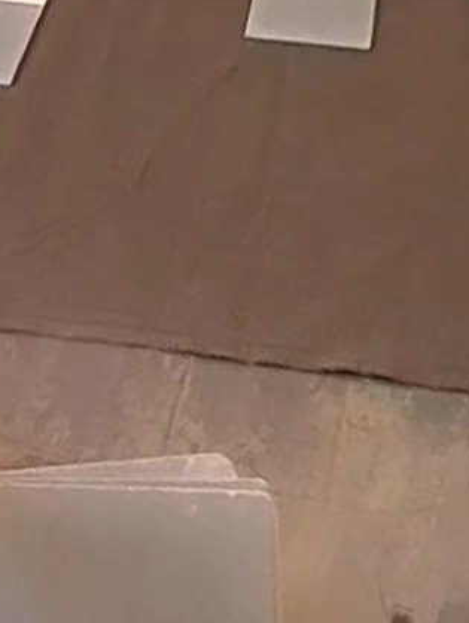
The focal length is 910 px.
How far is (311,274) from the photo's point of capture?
187.3 cm

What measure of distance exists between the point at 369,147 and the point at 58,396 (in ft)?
3.13

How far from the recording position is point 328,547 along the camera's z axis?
1535mm

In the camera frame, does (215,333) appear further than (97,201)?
No

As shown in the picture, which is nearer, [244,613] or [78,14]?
[244,613]

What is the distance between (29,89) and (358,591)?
1420 millimetres

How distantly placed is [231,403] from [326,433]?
0.18 metres

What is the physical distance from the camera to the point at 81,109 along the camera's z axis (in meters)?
2.17

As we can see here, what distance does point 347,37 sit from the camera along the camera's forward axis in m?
2.36

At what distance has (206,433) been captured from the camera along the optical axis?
5.431 ft

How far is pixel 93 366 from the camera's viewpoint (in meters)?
1.74

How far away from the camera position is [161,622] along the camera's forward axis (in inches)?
22.39

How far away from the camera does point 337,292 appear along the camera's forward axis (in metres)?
1.85

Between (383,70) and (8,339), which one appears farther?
(383,70)

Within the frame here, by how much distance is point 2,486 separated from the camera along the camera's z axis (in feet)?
1.93

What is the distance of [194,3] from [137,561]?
6.750 feet

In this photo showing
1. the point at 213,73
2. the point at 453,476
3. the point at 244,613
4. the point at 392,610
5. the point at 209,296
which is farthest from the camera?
the point at 213,73

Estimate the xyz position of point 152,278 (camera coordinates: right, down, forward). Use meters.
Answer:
(-0.168, -0.066, 1.859)

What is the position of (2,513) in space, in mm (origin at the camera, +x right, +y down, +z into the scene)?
(-153, 134, 583)

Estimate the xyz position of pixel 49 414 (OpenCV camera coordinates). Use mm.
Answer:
(-344, 191, 1667)

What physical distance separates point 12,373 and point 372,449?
2.262 ft

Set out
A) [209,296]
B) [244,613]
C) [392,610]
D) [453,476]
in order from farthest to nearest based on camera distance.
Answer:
[209,296], [453,476], [392,610], [244,613]

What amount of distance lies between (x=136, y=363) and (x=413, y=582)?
24.96 inches
